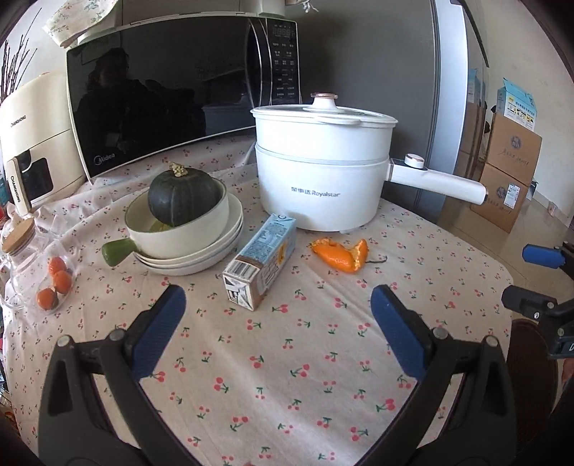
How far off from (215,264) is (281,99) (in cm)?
34.4

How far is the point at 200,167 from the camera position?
418 millimetres

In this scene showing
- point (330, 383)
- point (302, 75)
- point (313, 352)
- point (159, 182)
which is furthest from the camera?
point (302, 75)

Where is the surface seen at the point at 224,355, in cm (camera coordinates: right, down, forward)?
(-5.1, 12.4, 18.0)

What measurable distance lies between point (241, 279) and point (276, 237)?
0.07 m

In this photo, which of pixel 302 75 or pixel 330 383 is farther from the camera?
pixel 302 75

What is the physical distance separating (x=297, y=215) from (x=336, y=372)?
21.2 cm

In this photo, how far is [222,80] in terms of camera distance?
1.081ft

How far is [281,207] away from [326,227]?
71mm

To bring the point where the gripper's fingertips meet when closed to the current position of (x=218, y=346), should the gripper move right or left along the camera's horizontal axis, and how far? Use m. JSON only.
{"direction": "left", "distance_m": 0.058}

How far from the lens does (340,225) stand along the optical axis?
1.019ft

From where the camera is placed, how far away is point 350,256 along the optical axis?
25.7cm

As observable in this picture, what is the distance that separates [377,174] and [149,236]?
0.31 m

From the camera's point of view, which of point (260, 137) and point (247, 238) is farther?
point (247, 238)

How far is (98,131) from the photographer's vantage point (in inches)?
9.44

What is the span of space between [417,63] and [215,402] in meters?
0.63

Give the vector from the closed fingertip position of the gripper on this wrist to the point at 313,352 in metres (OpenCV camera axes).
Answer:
(0.034, 0.084, 0.049)

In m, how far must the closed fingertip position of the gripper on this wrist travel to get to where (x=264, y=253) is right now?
0.10

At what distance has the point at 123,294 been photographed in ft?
0.76

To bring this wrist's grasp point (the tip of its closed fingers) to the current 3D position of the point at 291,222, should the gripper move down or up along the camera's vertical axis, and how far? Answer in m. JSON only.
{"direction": "up", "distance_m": 0.038}

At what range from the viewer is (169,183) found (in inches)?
9.76

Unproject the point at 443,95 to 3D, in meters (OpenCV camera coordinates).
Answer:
(0.337, -0.264, 0.292)

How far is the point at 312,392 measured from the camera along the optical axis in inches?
5.75

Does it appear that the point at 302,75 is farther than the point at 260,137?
Yes

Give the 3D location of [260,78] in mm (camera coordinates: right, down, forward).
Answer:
(-31, -281, 355)

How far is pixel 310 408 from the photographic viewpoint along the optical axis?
133 mm

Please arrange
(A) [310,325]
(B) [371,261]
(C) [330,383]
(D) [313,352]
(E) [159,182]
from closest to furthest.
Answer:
(C) [330,383], (D) [313,352], (A) [310,325], (E) [159,182], (B) [371,261]
